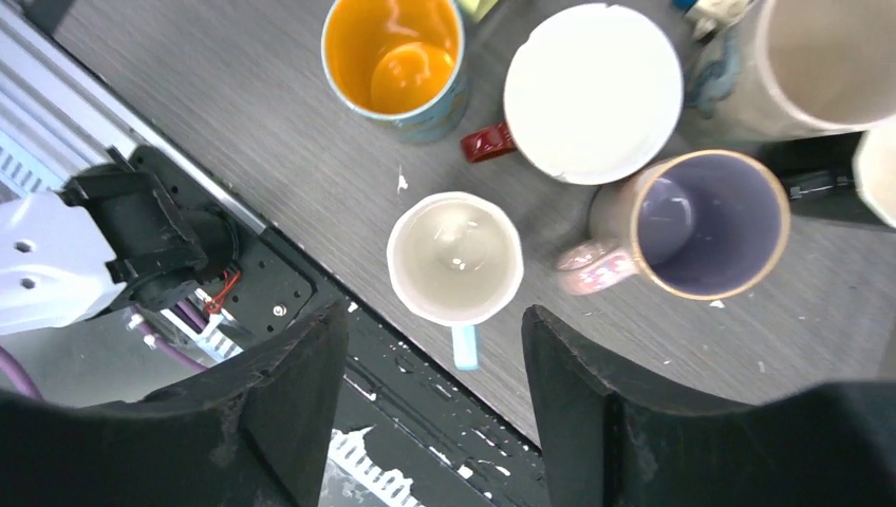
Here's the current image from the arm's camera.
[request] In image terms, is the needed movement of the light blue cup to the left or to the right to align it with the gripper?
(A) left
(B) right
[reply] B
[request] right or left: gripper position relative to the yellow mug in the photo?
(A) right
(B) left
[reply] A
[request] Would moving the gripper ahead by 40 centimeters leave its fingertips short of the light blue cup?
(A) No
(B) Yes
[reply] A
